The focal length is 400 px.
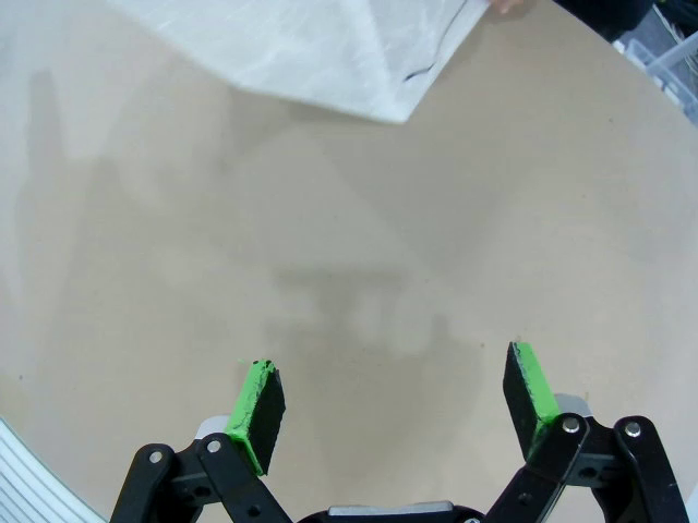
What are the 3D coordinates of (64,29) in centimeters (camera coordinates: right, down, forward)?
(-35.0, -30.7, 34.3)

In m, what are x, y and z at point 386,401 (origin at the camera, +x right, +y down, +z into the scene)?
(0.032, 0.093, 0.278)

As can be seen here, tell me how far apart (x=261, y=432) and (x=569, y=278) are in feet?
0.909

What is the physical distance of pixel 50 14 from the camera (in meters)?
0.350

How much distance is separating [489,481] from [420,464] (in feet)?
0.197

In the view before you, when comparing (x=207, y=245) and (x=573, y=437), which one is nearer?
(x=573, y=437)

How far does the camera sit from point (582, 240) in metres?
0.293

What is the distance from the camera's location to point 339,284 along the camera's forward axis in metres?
0.292

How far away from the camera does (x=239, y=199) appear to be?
0.303 m

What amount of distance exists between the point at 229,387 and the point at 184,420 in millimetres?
47

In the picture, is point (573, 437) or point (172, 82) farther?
point (172, 82)

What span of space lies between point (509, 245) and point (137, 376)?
0.313 m

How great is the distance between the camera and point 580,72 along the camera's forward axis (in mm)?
309

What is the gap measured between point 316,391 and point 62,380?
0.752 ft

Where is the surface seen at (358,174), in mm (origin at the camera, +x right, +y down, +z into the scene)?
(12, -77, 304)

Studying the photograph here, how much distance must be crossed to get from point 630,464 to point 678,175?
0.385 metres

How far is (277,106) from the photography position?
1.030 ft

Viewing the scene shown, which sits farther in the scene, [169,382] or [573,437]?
[169,382]

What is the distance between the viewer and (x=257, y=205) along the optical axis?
0.991 ft

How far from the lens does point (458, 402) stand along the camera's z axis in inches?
10.91

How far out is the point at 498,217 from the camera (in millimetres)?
295
